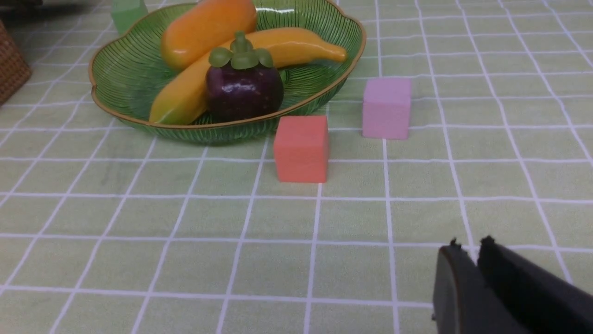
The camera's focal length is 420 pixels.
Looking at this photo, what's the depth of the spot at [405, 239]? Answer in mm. 257 mm
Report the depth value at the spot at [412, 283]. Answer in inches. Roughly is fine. 9 in
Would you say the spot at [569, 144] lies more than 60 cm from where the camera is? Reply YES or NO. NO
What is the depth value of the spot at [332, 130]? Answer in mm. 339 mm
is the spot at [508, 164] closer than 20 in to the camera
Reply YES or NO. YES
